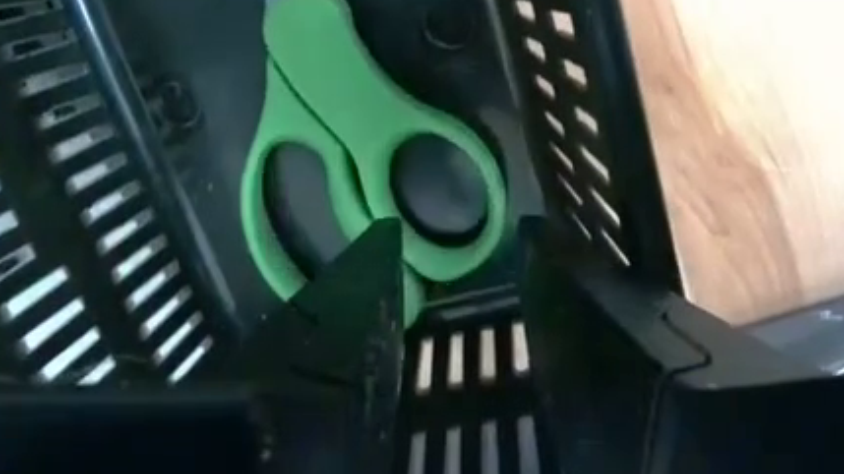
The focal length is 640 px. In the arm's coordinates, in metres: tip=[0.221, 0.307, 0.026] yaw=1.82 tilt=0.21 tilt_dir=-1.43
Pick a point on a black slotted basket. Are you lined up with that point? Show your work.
Black slotted basket: at (2, 10)
Going straight down, the gripper lands at: (489, 190)
Gap right in the image: about -0.090 m
Gap up in the image: about 0.038 m
Image right, in the arm's axes = (cos(yaw), sin(yaw)) = (cos(1.82), sin(1.82)) = (-0.247, 0.969)
Image up, in the arm's axes = (-sin(yaw), cos(yaw)) = (-0.969, -0.247)
Move = gap right * image right + gap up * image up = -0.090 * (-0.247, 0.969) + 0.038 * (-0.969, -0.247) = (-0.015, -0.097) m
New position = tip + move = (0.221, 0.307) + (-0.015, -0.097) = (0.206, 0.210) m
Length of the move = sqrt((-0.015)^2 + (-0.097)^2) = 0.098 m
Lined up (within 0.02 m)? 0.098 >= 0.02, so no
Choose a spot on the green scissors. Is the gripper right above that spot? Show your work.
Green scissors: at (339, 111)
Going straight down, the gripper lands at: (489, 190)
Gap right in the image: about -0.031 m
Gap up in the image: about 0.016 m
Image right, in the arm's axes = (cos(yaw), sin(yaw)) = (cos(1.82), sin(1.82)) = (-0.247, 0.969)
Image up, in the arm's axes = (-sin(yaw), cos(yaw)) = (-0.969, -0.247)
Move = gap right * image right + gap up * image up = -0.031 * (-0.247, 0.969) + 0.016 * (-0.969, -0.247) = (-0.008, -0.034) m
New position = tip + move = (0.221, 0.307) + (-0.008, -0.034) = (0.213, 0.273) m
Length of the move = sqrt((-0.008)^2 + (-0.034)^2) = 0.035 m
Lined up (within 0.02 m)? 0.035 >= 0.02, so no
